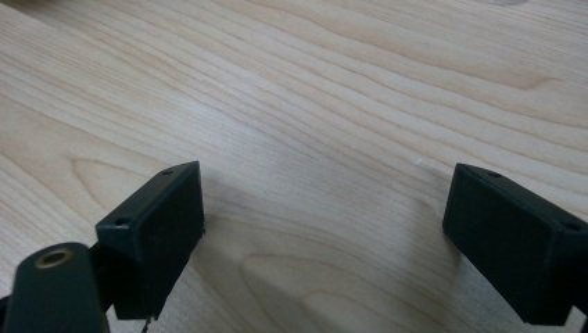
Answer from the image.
distance from camera to the point at <538, 183>?
A: 3 cm
B: 1 cm
C: 11 cm
D: 6 cm

C

Depth check: which is nearer the camera, the point at <85, 61> or the point at <373, 218>?
A: the point at <373, 218>
B: the point at <85, 61>

A

Say whether the point at <412, 222> is located less than 5 cm from the camera that shot this.
A: No
B: Yes

A

Give the 3D distance separating the point at <373, 218> and the point at <40, 201>.
A: 12 cm
B: 25 cm
C: 54 cm
D: 6 cm

A

Tell me the distance from the camera to the point at <40, 201>.
A: 2 cm
B: 11 cm
C: 5 cm
D: 1 cm

B

So how far away from us is the point at <438, 312> in this picture?
A: 6 cm
B: 9 cm

B

Let me know the depth of the point at <293, 192>.
A: 11 cm
B: 16 cm

A

